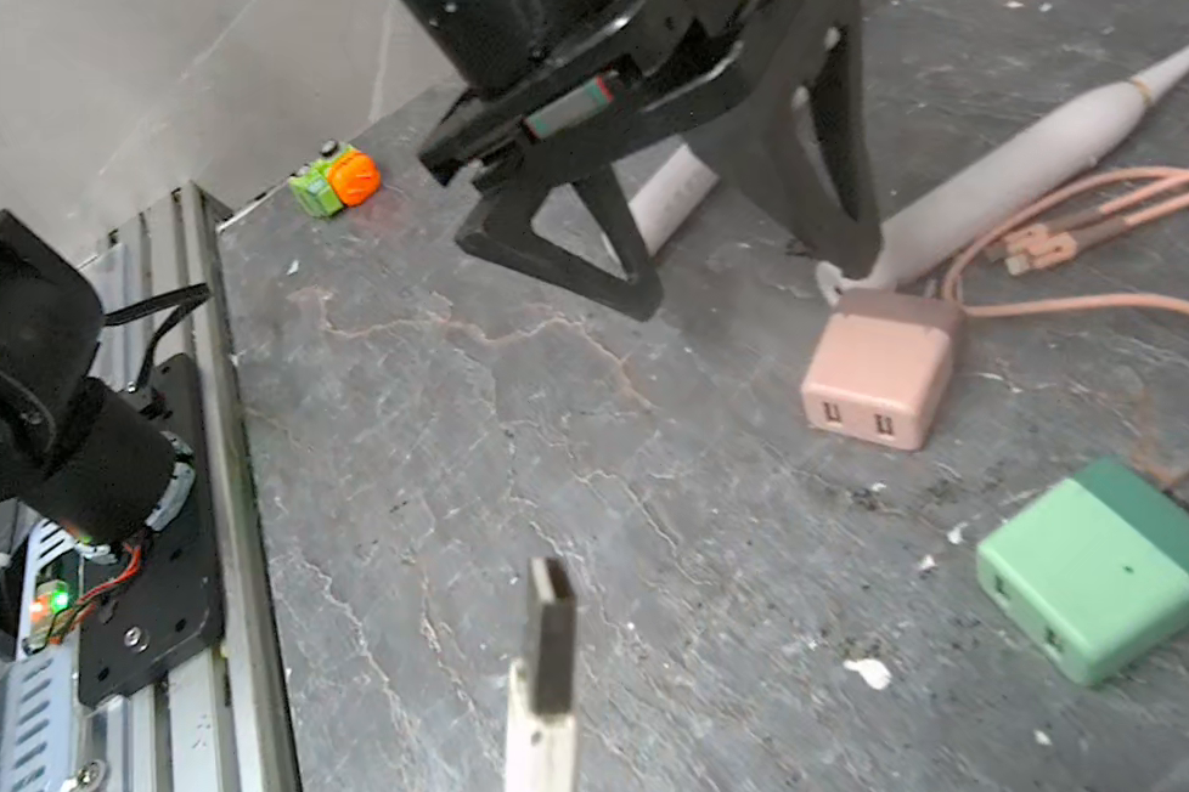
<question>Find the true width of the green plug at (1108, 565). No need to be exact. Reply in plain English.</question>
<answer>To fit around the green plug at (1108, 565), the fingers should spread 5 cm.</answer>
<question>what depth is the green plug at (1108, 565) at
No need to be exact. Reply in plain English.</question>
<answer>Along the camera's viewing axis, the green plug at (1108, 565) is 21 cm out.</answer>
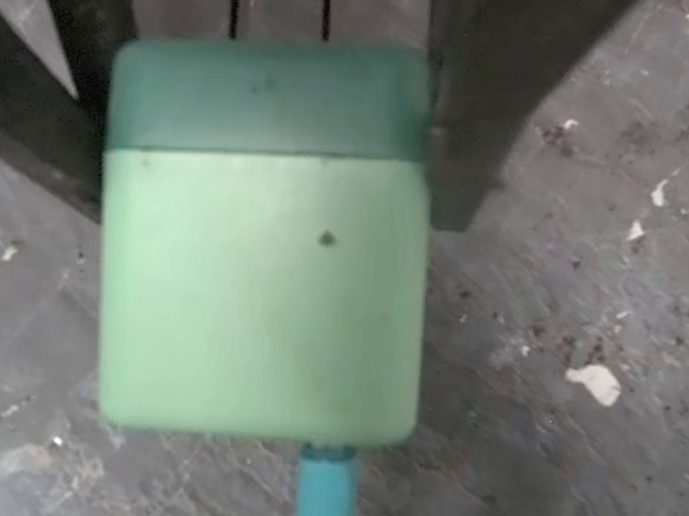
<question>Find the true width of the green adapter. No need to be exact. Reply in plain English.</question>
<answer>To fit around the green adapter, the fingers should spread 4 cm.</answer>
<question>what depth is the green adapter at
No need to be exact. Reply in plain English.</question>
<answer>Along the camera's viewing axis, the green adapter is 8 cm out.</answer>
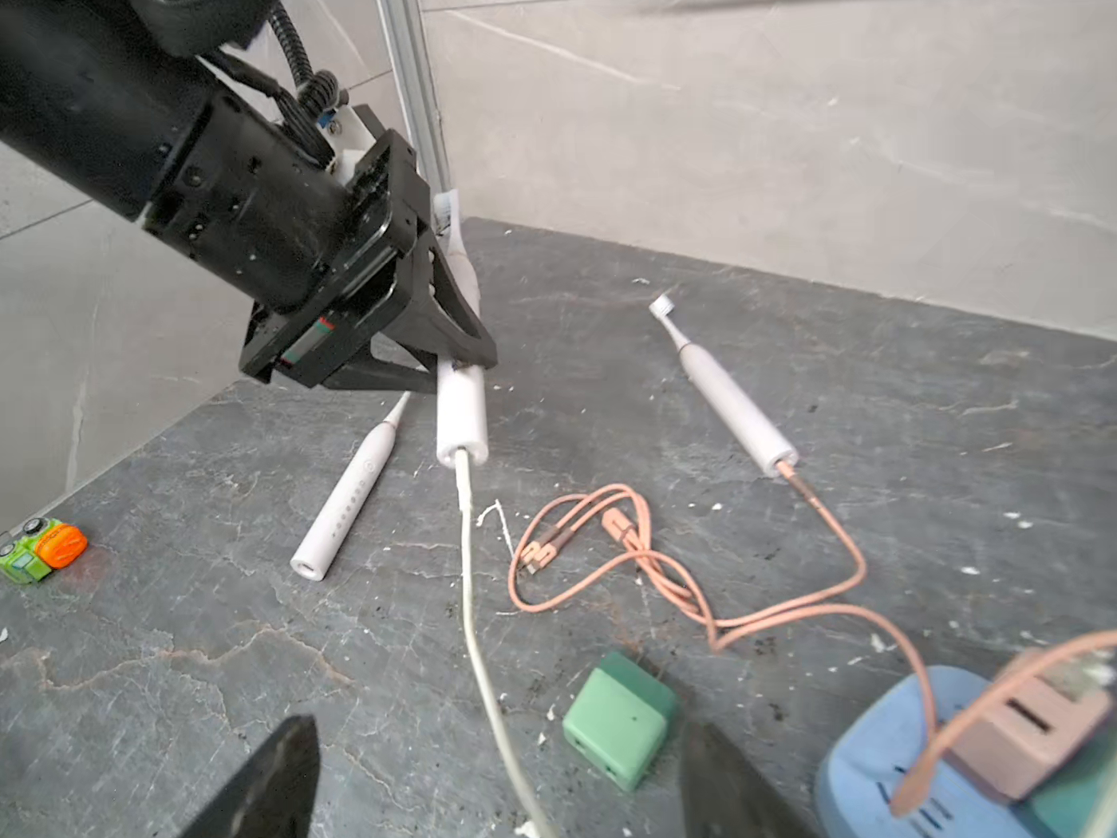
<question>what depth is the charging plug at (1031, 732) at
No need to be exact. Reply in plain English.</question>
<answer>Along the camera's viewing axis, the charging plug at (1031, 732) is 18 cm out.</answer>
